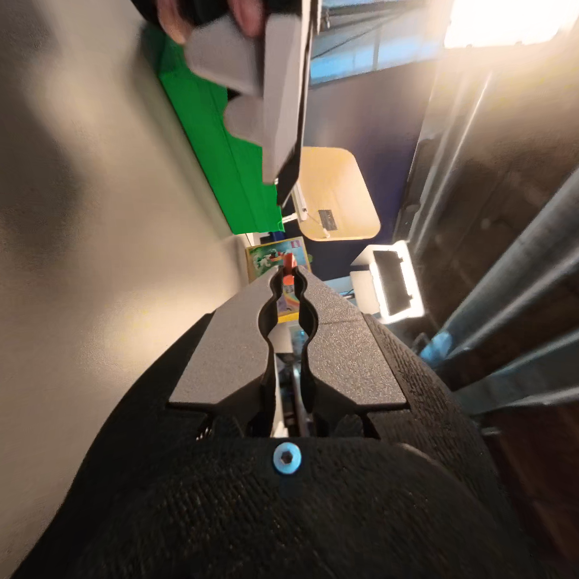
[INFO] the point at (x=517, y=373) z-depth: 2379 mm
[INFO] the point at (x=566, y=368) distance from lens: 1936 mm
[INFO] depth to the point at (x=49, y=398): 91 mm
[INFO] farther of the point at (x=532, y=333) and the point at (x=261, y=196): The point at (x=532, y=333)
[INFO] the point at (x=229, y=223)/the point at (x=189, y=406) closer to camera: The point at (x=189, y=406)
